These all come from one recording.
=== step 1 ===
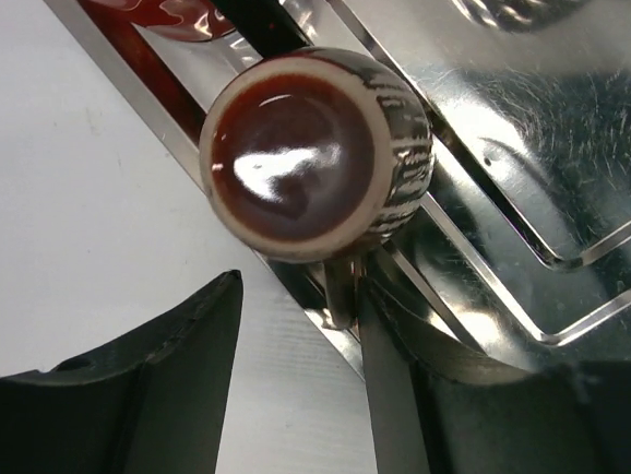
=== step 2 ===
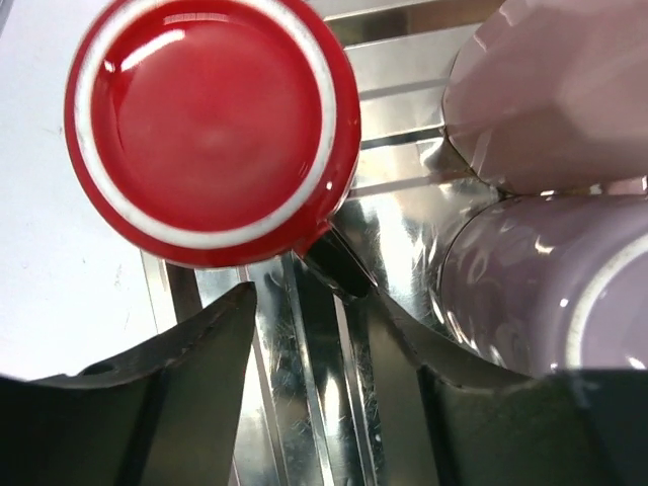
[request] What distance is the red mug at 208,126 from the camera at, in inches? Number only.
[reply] 4.3
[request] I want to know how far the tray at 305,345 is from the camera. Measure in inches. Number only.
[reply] 7.8
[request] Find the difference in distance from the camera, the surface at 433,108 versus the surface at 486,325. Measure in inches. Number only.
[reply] 1.7
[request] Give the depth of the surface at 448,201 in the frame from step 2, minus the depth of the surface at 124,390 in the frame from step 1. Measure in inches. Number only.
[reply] 5.0
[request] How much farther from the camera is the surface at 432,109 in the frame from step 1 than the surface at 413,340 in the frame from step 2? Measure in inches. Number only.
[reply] 2.9
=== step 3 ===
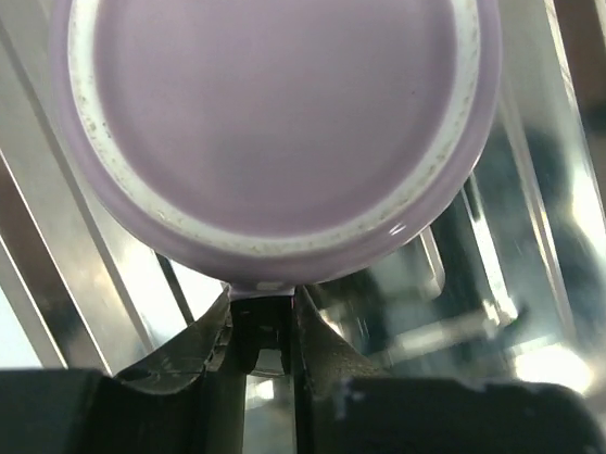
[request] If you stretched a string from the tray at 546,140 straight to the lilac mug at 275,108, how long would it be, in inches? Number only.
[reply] 4.7
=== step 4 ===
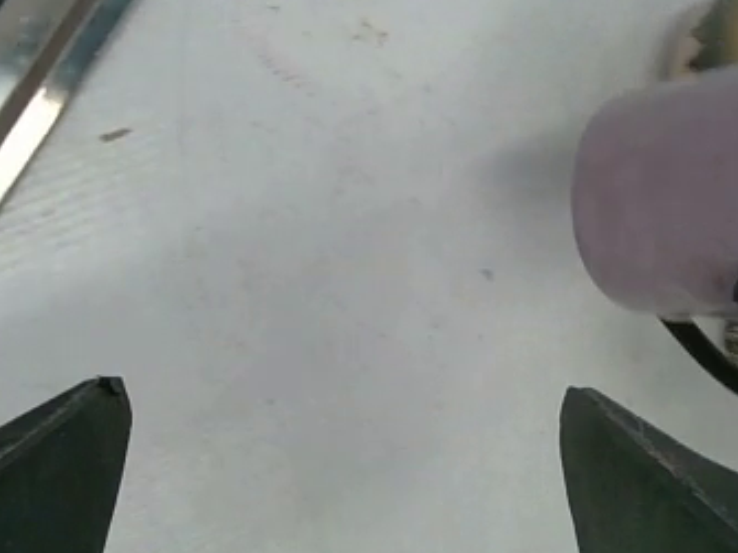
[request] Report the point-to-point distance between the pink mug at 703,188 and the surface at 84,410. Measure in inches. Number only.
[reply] 8.3
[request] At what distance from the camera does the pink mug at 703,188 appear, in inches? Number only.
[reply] 10.7
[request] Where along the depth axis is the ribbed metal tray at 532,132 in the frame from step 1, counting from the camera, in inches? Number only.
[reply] 6.2
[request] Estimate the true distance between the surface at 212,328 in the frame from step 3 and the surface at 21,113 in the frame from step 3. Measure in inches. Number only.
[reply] 5.5
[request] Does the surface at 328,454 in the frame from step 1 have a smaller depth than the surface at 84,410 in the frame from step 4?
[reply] no
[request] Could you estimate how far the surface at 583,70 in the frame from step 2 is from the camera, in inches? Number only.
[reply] 3.8
